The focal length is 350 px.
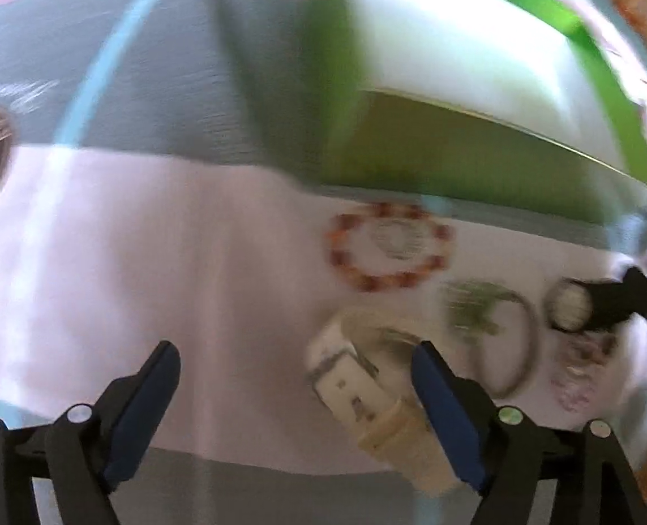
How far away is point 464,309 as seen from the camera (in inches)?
7.12

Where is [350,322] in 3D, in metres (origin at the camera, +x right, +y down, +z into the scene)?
(0.012, 0.028, 0.158)

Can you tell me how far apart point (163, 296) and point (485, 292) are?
171 mm

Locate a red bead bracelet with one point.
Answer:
(391, 249)

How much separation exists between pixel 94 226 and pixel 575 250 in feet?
1.05

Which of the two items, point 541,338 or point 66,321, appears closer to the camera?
point 66,321

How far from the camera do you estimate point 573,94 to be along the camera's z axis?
10.52 inches

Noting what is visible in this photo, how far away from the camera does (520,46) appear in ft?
0.90

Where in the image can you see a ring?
(492, 317)

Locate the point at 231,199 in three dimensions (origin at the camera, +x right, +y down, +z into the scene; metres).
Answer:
(-0.043, -0.030, 0.159)

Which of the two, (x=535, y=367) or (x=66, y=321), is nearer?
(x=66, y=321)

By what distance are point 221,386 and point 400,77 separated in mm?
213

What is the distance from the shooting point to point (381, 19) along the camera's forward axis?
22.1cm

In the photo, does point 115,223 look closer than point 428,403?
No

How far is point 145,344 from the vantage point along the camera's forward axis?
5.22 inches

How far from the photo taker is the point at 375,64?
0.669 feet

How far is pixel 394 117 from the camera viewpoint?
0.393ft

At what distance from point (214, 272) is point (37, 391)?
0.345 ft

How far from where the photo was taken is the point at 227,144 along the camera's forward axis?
0.17m

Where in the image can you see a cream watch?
(367, 395)
